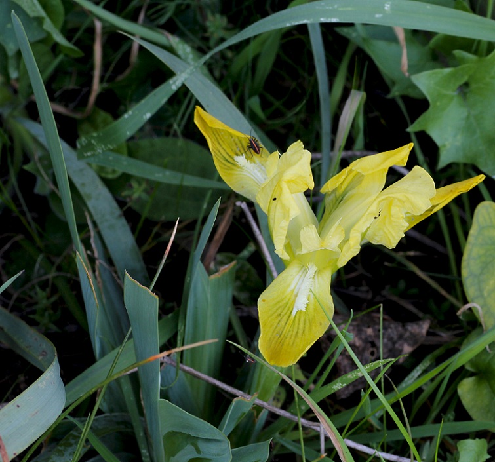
Could you check if the yellow petal at pixel [288, 198] is closer to the camera than 48 cm?
Answer: yes
Would you say the yellow iris flower at pixel [314, 237] is behind the dry stick on ground at pixel [258, 237], depth-wise, from the camera's view?
Answer: no
Compare the spot at pixel [161, 208] with the long green grass blade at pixel [49, 130]: which one is closer to the camera? Use a full sentence.
Answer: Of the spot at pixel [161, 208] and the long green grass blade at pixel [49, 130], nearest the camera position is the long green grass blade at pixel [49, 130].
For this image, is the camera closer to the spot at pixel [339, 56] or not, when compared with the upright standard petal at pixel [356, 197]?
Answer: no
How far away does the thin branch at pixel [278, 409] sit from the point where this was shot (centimeters)? Use a full sentence.
Answer: The camera depth at the thin branch at pixel [278, 409] is 22.0 cm.
Could you estimate how far the spot at pixel [126, 350] is from the camera (centimeters)? Use a full sentence.
Answer: The camera is separated from the spot at pixel [126, 350] by 22.5 cm.
